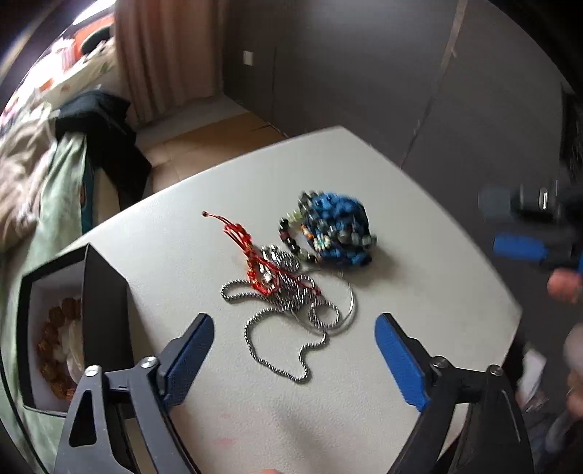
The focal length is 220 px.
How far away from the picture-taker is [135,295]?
14.9 centimetres

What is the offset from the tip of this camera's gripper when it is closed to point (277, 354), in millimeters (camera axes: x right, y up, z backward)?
(-10, -34, -11)

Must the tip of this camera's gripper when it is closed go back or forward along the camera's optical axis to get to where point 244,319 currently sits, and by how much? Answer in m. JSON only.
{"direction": "forward", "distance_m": 0.022}

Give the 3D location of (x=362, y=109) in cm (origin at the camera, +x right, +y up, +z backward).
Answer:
(21.9, 45.6, -58.1)

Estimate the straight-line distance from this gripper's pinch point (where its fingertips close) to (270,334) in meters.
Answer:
0.032

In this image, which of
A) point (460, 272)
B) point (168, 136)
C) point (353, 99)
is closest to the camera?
point (460, 272)

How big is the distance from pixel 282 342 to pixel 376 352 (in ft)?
0.230

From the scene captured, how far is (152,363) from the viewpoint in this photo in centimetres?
6.4

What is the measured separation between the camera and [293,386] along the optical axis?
0.131m

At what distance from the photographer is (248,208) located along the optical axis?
0.202m

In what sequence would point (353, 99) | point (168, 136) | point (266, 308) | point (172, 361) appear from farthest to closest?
1. point (168, 136)
2. point (353, 99)
3. point (266, 308)
4. point (172, 361)

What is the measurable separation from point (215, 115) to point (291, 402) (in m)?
1.449

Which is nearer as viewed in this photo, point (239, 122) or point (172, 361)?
point (172, 361)

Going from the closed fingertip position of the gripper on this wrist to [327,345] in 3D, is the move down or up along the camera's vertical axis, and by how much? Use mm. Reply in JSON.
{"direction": "down", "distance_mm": 30}

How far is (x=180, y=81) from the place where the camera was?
3.198 feet

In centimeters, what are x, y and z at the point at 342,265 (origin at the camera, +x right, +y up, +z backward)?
(3.9, -0.9, -17.6)

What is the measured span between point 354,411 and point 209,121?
1.408 metres

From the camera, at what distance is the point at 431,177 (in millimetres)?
514

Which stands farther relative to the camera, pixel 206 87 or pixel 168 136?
pixel 206 87

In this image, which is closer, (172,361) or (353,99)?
(172,361)

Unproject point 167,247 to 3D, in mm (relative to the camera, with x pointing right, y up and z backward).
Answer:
(-109, 6, -175)

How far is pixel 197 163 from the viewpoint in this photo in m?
0.882

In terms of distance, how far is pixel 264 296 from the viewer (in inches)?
6.35

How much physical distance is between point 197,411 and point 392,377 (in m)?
0.140

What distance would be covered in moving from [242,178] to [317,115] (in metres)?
0.722

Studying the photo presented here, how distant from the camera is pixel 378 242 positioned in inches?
7.64

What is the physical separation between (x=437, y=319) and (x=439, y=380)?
12.8 centimetres
